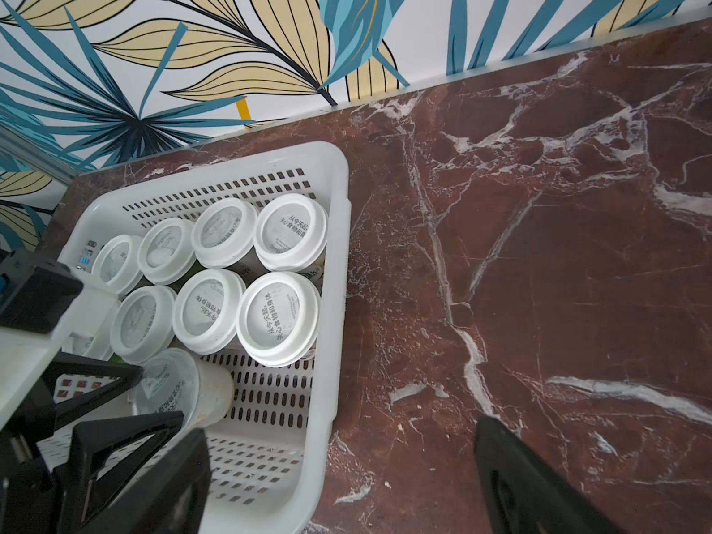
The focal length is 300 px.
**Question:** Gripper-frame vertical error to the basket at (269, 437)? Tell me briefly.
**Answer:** Roughly 17.3 cm down.

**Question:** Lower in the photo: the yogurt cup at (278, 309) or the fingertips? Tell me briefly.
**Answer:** In the photo, the fingertips appear lower than the yogurt cup at (278, 309).

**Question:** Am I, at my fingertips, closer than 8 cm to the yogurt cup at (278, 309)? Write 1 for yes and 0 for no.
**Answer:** 0

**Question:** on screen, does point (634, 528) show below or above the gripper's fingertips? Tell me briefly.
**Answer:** Point (634, 528) appears below the gripper's fingertips in the image.

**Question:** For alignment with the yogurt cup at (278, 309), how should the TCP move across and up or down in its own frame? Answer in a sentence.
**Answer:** It's 5.4 cm left and 5.8 cm down in the gripper's frame.

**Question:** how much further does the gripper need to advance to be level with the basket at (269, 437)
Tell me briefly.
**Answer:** The basket at (269, 437): 11.8 cm.

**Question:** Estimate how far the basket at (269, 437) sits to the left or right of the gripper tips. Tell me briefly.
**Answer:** It comes to 6.8 cm left.

